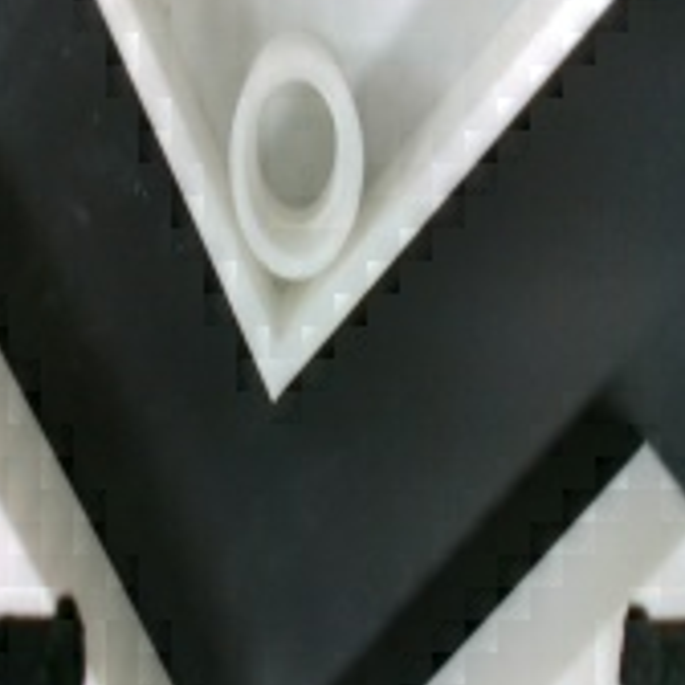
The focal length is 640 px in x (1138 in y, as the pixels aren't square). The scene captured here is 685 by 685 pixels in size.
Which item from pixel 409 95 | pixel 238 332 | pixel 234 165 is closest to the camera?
pixel 234 165

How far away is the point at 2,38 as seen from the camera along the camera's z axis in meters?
0.168

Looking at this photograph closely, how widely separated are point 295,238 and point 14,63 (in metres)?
0.084

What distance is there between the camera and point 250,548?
20.1 cm

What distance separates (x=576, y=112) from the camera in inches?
7.06

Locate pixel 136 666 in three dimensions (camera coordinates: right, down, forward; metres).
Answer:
(-0.060, 0.053, 0.186)

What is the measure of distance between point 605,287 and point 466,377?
0.042 m

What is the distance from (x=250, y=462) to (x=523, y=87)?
0.101 meters

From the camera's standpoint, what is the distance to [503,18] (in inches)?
6.45

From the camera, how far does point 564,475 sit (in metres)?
0.202

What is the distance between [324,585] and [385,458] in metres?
0.031

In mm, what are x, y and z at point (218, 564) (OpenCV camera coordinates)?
(-39, 39, 201)

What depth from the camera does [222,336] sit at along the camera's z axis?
18.7 cm

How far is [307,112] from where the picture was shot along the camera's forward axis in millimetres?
166

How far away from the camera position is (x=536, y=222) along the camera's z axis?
18.5cm

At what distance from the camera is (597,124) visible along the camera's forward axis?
0.592 feet

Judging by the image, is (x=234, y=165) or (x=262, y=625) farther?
(x=262, y=625)

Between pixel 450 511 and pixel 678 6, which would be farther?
pixel 450 511

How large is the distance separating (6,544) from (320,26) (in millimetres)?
112

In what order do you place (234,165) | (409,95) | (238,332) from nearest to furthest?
(234,165), (409,95), (238,332)

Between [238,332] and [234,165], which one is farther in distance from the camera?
[238,332]

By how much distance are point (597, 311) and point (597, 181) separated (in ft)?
0.072

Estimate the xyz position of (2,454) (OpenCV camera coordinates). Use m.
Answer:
(-0.090, 0.017, 0.167)
